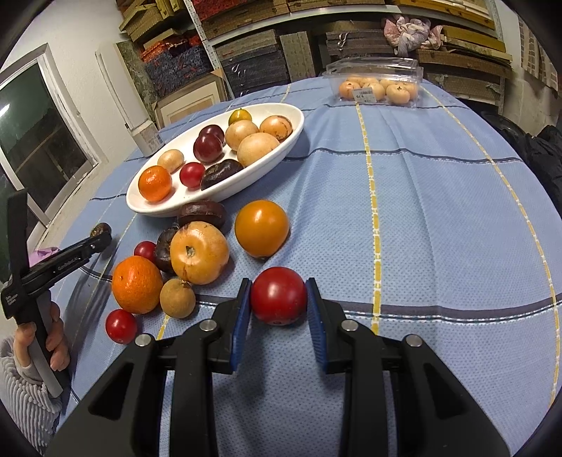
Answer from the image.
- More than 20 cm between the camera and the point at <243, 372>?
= nope
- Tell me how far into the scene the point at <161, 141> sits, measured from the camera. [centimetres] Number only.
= 45.6
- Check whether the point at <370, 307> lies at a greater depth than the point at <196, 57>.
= nope
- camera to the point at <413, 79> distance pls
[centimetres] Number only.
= 23.0
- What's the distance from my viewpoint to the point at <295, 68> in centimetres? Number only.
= 101.9
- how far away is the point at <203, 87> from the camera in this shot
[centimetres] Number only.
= 109.0
